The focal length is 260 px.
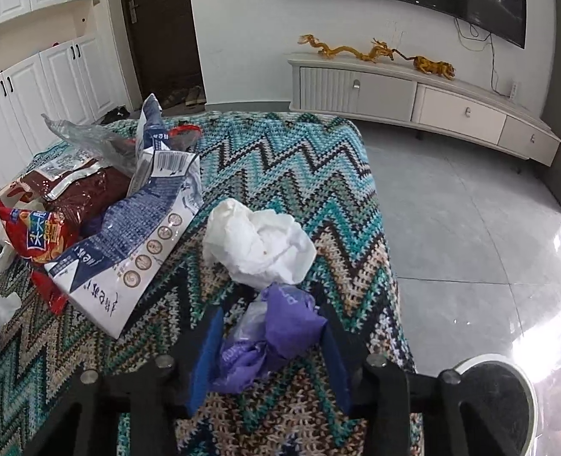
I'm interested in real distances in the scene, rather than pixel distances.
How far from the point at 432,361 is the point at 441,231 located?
48.1cm

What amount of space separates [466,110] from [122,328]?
1570mm

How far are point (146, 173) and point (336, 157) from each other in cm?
17.4

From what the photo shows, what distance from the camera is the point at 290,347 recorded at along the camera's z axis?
0.100 metres

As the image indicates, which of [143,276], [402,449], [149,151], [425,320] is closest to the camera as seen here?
[402,449]

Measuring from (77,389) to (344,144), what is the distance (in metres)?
0.285

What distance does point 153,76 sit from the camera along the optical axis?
77.42 inches

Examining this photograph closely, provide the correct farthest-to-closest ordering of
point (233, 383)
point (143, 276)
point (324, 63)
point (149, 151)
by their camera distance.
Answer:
point (324, 63) → point (149, 151) → point (143, 276) → point (233, 383)

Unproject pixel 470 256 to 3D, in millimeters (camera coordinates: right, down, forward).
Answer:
(657, 87, 728)

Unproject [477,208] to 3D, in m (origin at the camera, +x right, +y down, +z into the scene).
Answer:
(0.860, -0.098, 0.904)

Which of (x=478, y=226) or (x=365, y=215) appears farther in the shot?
(x=478, y=226)

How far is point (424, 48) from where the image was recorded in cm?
104.3

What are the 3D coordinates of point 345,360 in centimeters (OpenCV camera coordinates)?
(2.1, 4.2, 7.4)

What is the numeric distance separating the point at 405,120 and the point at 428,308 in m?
0.991

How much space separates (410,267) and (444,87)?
97.8 centimetres

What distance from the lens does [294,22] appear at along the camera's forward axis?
1.102 metres

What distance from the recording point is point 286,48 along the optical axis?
1227 millimetres

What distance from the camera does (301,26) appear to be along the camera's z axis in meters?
1.112

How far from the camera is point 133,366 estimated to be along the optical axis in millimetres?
113

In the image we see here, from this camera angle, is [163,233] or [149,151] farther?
[149,151]

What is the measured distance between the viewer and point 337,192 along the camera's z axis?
20.7cm

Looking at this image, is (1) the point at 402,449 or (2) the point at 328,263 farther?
(2) the point at 328,263

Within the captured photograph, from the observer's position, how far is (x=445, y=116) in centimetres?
109.7
